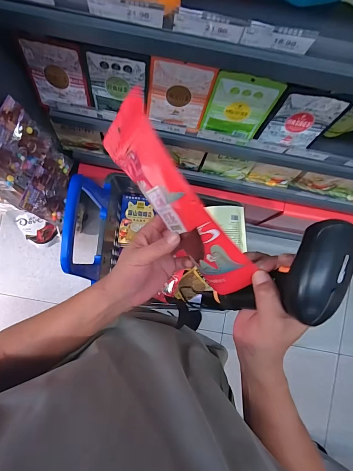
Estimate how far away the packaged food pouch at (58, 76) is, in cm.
63.1
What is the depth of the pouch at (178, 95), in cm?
62.9
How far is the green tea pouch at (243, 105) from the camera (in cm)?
62.5
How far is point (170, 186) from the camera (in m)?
0.299
